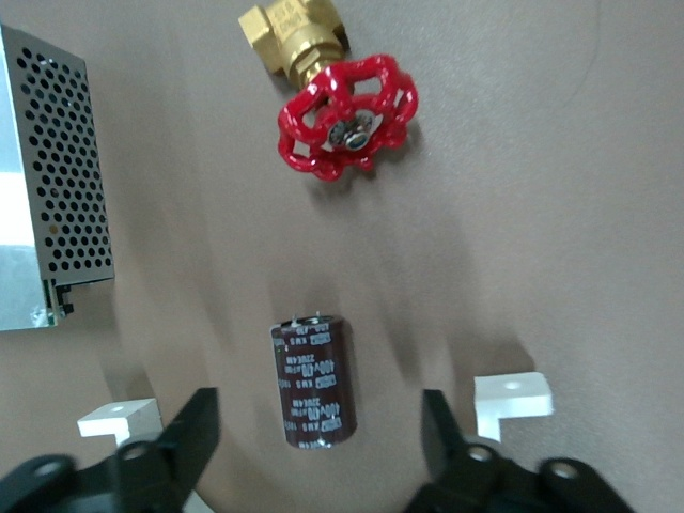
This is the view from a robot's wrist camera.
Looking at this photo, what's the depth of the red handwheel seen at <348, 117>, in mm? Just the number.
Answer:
127
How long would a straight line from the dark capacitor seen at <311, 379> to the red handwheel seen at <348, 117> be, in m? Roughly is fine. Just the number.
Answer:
0.09
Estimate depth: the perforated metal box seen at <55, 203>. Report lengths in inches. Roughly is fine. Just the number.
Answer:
7
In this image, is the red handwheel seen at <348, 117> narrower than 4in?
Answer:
yep
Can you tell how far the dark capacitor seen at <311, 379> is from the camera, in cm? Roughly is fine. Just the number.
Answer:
15
